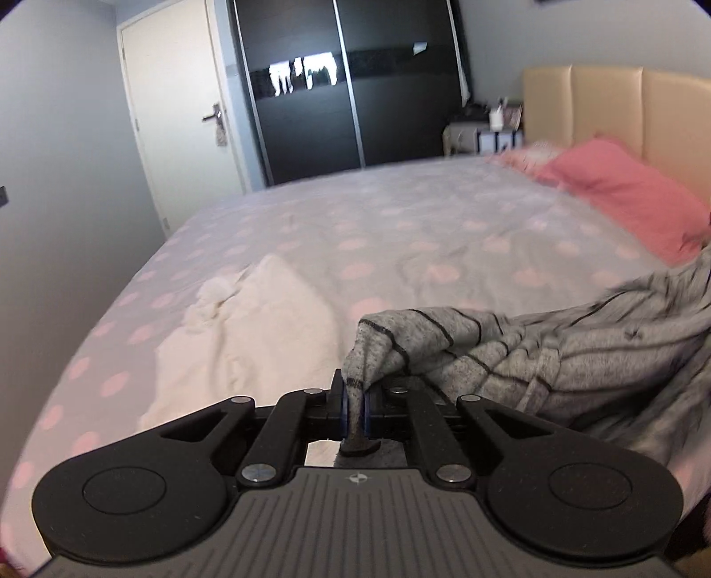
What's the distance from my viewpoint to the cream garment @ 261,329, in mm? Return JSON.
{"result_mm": 506}
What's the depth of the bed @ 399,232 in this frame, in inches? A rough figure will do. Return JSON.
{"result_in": 33}
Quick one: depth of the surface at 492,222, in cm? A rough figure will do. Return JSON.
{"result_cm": 83}
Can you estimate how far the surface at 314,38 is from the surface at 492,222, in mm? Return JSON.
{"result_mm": 2100}
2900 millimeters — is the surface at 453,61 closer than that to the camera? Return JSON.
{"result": true}
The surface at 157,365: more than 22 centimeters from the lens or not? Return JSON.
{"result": true}
